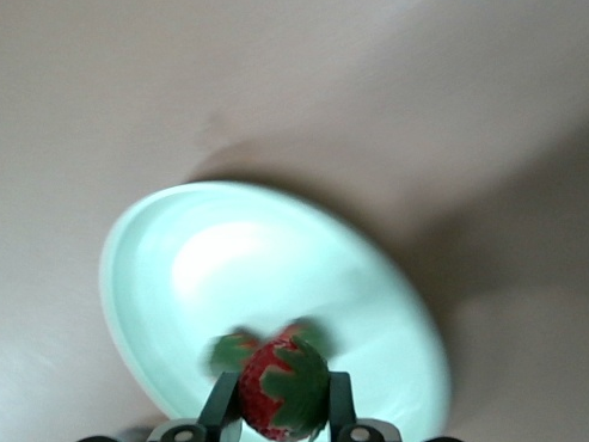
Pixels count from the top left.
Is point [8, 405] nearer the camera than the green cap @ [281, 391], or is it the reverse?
the green cap @ [281, 391]

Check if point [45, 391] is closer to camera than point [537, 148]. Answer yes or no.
no

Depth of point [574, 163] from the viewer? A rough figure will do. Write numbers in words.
one hundred sixty-five millimetres

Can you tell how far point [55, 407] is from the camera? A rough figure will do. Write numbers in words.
four hundred twenty-nine millimetres

